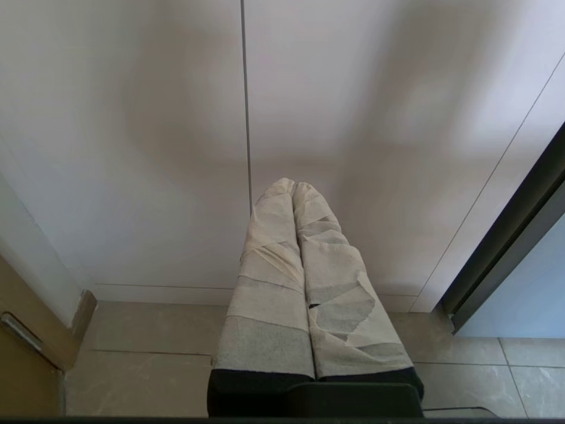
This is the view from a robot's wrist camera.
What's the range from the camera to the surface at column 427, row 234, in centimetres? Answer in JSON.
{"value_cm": 90.9}
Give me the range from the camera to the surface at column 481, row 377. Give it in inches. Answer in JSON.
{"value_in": 43.0}
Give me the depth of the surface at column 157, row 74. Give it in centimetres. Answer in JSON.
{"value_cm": 58.9}
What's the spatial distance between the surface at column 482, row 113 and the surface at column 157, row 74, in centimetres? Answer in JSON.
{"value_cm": 52.9}
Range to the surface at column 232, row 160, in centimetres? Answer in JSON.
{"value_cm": 72.8}
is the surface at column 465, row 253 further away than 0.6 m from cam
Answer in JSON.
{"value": true}
